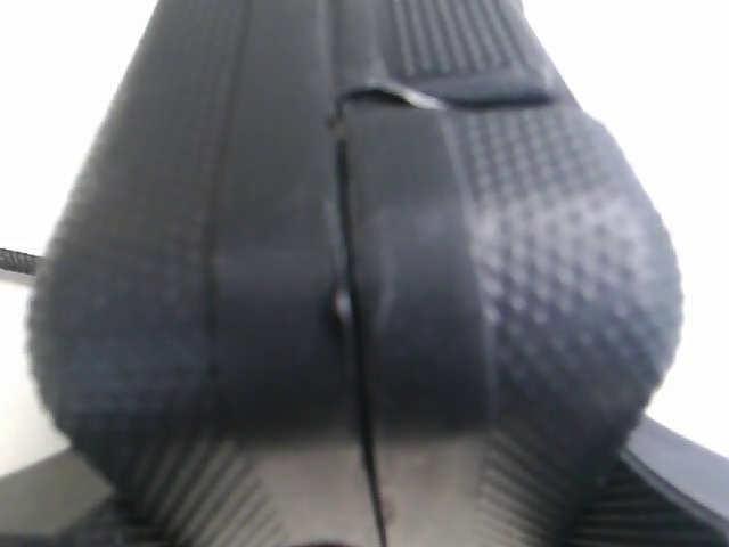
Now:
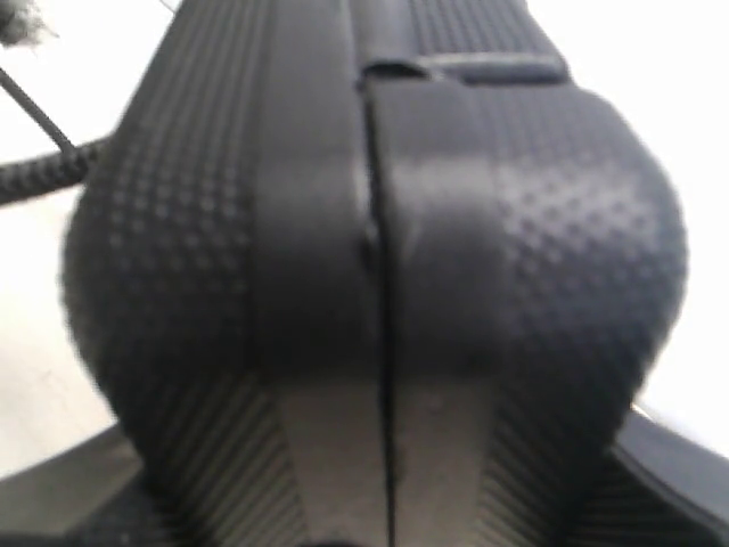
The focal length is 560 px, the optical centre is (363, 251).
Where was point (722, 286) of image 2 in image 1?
out of view
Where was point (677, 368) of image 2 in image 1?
out of view
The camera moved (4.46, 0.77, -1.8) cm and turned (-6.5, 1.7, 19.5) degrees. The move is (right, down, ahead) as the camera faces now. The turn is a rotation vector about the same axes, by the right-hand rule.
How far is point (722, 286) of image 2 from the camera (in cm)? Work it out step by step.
Match in image 1: out of view, so can't triangulate
Depth ≈ 34.3 cm
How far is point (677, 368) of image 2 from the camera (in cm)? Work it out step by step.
Match in image 1: out of view, so can't triangulate
Depth ≈ 37.6 cm
